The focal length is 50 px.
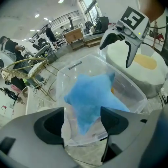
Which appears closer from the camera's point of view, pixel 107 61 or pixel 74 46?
pixel 107 61

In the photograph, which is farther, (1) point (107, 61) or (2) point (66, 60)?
(2) point (66, 60)

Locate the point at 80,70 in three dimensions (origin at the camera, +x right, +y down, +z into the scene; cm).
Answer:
(-3.9, -16.7, 60.6)

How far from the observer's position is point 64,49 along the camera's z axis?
1905mm

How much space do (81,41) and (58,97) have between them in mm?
2403

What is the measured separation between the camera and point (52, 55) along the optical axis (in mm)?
1816

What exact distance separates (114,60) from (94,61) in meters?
0.195

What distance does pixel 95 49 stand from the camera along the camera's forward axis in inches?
51.31

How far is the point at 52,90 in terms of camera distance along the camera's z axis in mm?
847

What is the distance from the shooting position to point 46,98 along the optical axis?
0.781 meters

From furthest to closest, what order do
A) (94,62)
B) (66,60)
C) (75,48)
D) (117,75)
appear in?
(75,48), (66,60), (94,62), (117,75)

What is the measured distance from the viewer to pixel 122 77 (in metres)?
0.255

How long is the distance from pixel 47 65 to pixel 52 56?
70.2 cm

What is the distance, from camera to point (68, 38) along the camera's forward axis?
52.12 inches

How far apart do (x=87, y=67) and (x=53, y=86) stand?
76.3cm

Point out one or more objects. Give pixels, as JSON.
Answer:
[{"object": "bin", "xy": [130, 86]}, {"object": "star", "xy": [92, 98]}]

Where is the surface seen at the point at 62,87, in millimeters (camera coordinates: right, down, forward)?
(-194, 35, 427)

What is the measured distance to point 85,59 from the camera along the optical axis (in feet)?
1.723
